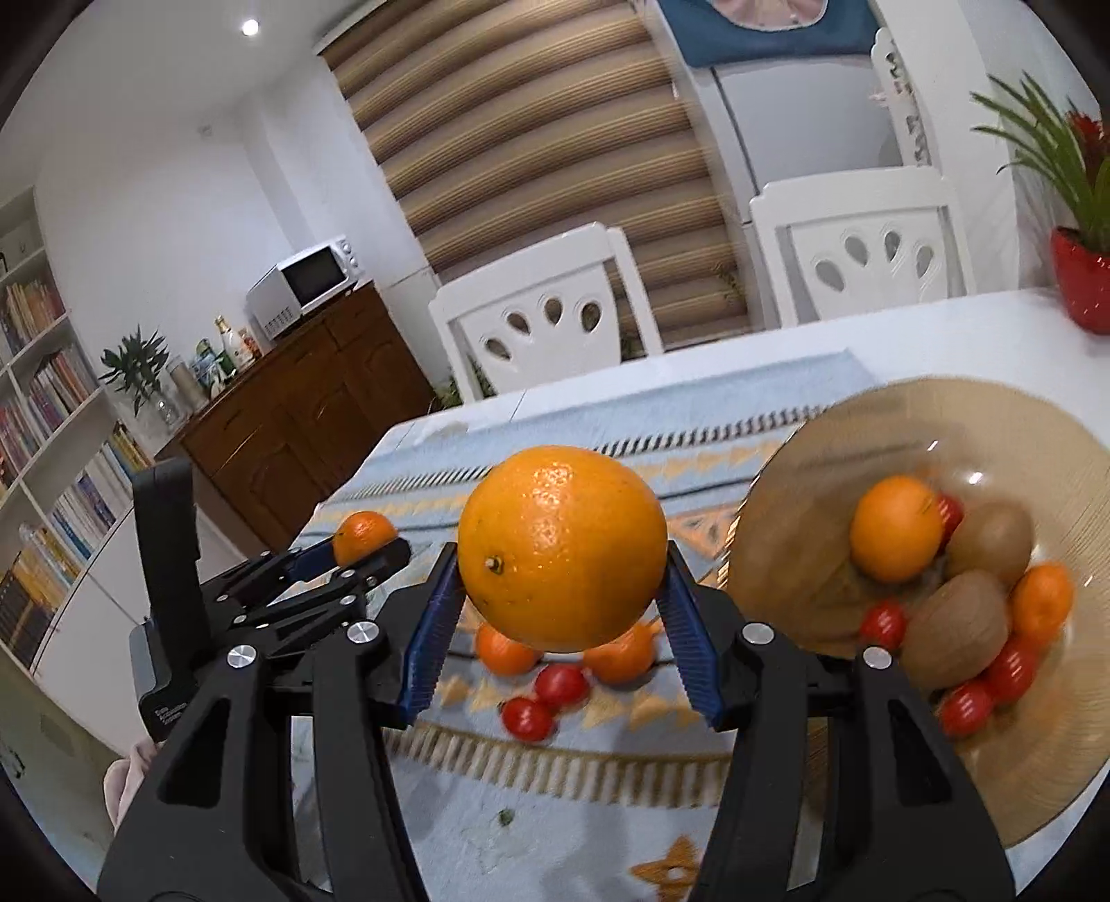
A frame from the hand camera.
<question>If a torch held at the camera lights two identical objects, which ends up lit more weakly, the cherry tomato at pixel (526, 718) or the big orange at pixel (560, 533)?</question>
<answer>the cherry tomato</answer>
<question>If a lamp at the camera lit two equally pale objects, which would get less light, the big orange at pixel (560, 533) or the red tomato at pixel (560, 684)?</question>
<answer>the red tomato</answer>
